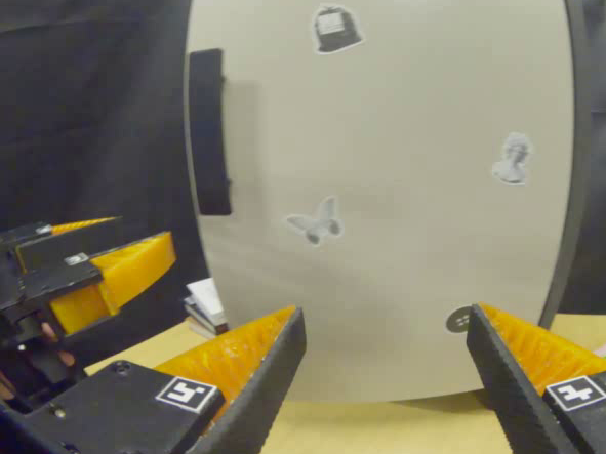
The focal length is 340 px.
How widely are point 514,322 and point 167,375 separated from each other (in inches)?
5.23

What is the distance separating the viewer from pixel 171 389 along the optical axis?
0.082m

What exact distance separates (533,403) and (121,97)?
3.185 ft

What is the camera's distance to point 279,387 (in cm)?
11.6

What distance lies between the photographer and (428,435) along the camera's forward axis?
1.265 feet

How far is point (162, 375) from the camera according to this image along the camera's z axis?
3.50 inches

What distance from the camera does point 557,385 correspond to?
0.063 meters

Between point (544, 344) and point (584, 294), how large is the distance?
947 mm

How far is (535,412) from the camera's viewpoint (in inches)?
2.36

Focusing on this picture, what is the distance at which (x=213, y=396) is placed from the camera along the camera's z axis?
0.082 metres

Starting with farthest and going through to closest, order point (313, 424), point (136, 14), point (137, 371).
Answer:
point (136, 14) > point (313, 424) > point (137, 371)

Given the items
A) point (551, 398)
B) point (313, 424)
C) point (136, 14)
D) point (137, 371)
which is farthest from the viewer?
point (136, 14)

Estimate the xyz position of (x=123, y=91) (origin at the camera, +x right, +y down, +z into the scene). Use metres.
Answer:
(-0.508, -0.374, 0.725)

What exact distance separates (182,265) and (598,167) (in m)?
1.173

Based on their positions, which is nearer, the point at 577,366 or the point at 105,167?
the point at 577,366

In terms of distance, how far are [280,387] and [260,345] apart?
2.1 cm

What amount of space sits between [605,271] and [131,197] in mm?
1327

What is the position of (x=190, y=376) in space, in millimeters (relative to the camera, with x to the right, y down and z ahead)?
(-41, 58, 99)

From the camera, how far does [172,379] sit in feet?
0.288

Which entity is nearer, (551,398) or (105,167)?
(551,398)

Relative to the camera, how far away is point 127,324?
90.9cm

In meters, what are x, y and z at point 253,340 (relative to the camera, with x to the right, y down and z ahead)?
(-0.022, 0.053, 0.129)

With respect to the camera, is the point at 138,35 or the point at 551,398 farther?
the point at 138,35
